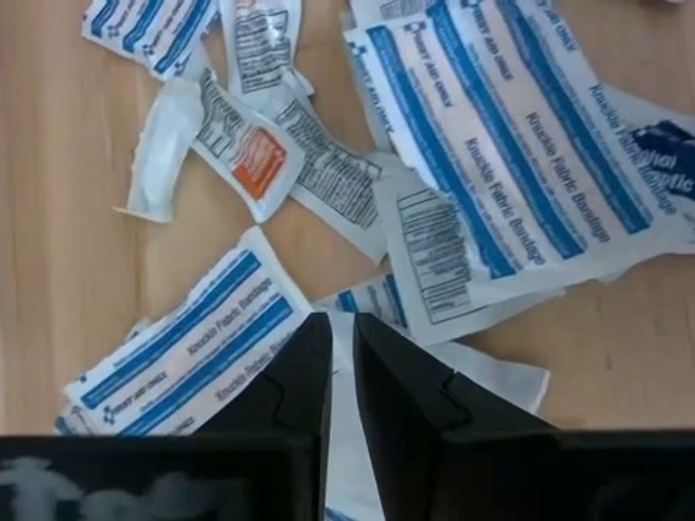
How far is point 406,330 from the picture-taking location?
14.0 cm

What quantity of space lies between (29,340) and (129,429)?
60mm

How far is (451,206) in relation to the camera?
12.6 cm

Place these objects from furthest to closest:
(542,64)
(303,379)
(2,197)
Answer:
(2,197), (542,64), (303,379)

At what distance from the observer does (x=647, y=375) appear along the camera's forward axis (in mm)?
131

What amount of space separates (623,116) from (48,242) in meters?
0.196

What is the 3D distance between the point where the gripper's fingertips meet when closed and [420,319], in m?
0.034

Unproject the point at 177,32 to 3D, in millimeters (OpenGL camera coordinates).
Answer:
(-61, 82, -165)

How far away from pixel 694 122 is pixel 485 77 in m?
0.052

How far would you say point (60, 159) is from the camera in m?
0.175

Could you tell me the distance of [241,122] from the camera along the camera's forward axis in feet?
0.507

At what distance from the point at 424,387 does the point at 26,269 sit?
173 mm

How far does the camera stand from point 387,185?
5.37 inches

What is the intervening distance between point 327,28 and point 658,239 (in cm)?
11.3

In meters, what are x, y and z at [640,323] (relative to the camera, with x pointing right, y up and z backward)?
(0.077, -0.017, -0.132)

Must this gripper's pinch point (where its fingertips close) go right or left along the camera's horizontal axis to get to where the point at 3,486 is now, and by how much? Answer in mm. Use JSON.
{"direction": "left", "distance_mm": 26}

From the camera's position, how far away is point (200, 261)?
0.160 meters

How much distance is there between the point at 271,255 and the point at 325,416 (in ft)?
0.295

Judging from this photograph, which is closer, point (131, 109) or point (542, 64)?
point (542, 64)

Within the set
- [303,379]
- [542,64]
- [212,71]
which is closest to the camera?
[303,379]

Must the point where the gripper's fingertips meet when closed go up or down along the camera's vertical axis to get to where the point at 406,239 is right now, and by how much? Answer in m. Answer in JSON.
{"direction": "up", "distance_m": 0.024}

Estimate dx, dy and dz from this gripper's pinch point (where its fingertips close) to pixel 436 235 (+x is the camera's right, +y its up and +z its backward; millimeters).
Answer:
(23, 25, -21)

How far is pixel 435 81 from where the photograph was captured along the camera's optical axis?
131 millimetres

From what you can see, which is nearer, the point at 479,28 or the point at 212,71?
the point at 479,28

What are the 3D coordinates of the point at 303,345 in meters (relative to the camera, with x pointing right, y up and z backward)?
(-0.008, -0.016, -0.087)

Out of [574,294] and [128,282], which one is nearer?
[574,294]

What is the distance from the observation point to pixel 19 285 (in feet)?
0.577
